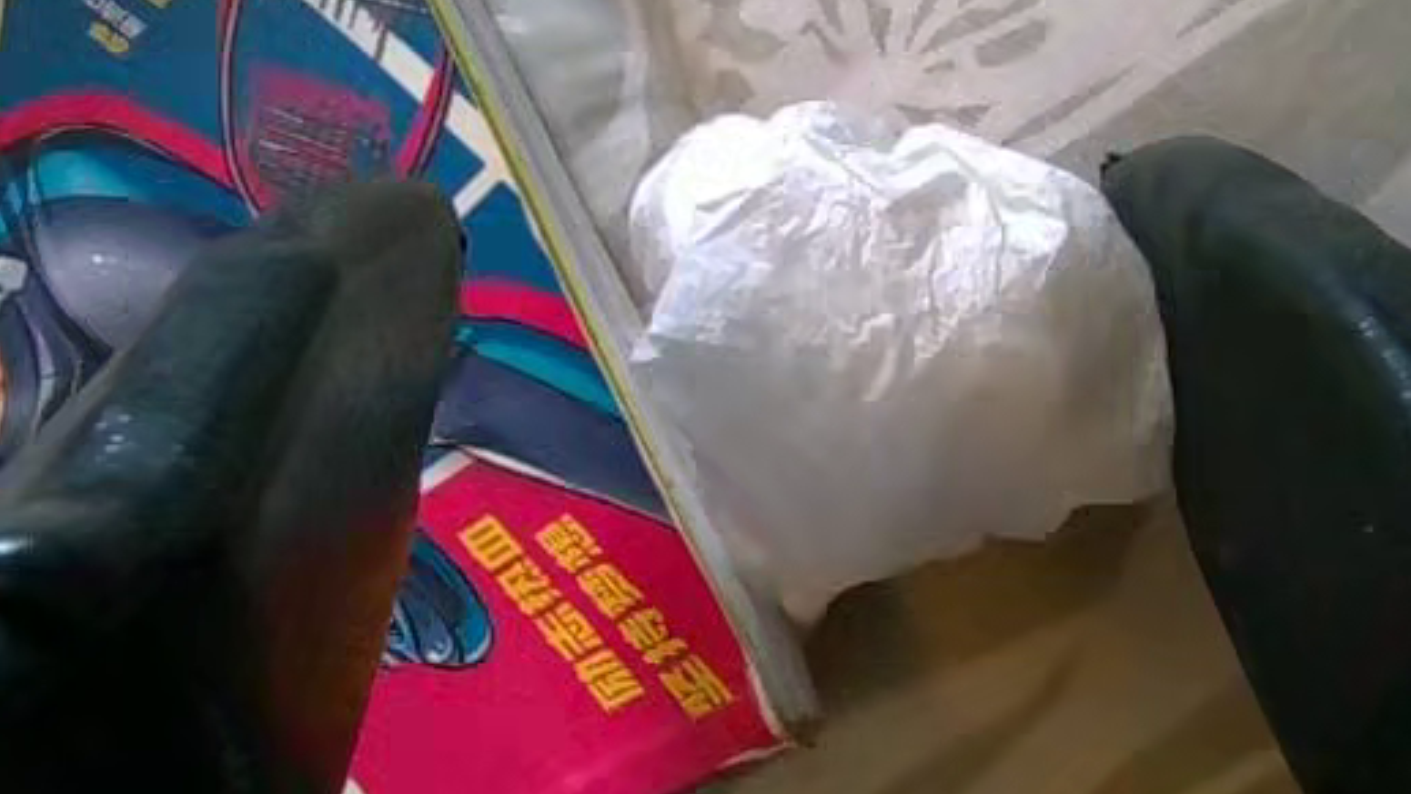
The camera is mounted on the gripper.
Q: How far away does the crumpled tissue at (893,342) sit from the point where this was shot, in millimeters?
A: Roughly 85 mm from the viewpoint.
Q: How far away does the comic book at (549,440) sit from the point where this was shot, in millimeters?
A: Roughly 117 mm from the viewpoint.
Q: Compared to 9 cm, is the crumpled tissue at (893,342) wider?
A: no
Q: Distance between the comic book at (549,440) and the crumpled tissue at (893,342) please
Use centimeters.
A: approx 4.7 cm
